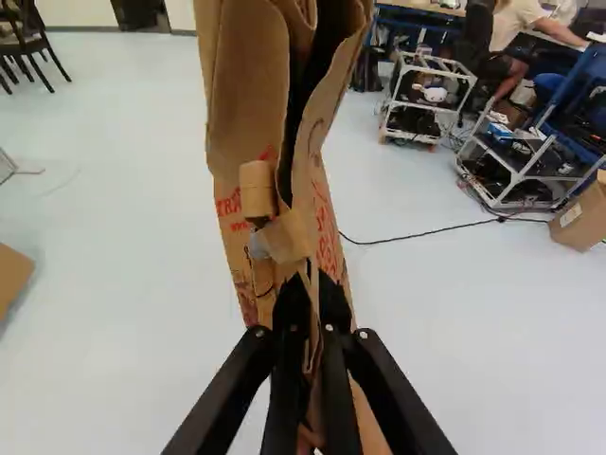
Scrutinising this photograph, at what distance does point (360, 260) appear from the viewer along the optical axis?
3.977 ft

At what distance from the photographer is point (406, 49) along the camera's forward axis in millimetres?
2856

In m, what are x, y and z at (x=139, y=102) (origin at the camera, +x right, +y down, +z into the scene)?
(-1.671, -1.306, 2.190)

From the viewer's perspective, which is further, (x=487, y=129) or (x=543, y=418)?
(x=487, y=129)

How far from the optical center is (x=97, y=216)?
1.23 metres

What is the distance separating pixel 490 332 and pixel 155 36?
622.0 cm

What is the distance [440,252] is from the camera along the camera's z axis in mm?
1297

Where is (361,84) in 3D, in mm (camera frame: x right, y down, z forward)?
(698, -2071, 3082)

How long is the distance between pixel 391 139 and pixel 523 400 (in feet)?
6.83

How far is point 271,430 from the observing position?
0.08 meters

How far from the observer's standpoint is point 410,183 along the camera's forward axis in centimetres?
173.2

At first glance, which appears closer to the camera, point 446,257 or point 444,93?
point 446,257

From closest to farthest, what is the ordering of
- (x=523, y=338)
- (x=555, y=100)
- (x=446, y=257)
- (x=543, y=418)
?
(x=543, y=418), (x=523, y=338), (x=446, y=257), (x=555, y=100)

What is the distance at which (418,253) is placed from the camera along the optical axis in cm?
127.5

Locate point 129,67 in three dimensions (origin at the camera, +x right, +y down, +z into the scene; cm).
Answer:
(-229.5, -213.6, 280.5)

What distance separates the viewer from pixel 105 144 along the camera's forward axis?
5.512 ft

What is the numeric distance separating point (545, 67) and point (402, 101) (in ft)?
6.35

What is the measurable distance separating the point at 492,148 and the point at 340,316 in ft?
6.71

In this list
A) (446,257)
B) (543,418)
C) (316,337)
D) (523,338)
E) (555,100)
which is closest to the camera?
(316,337)

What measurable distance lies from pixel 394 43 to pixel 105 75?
3.54 m

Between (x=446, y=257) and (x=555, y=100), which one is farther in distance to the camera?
(x=555, y=100)

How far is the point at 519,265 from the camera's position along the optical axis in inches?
50.90

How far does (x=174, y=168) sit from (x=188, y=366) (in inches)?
51.48
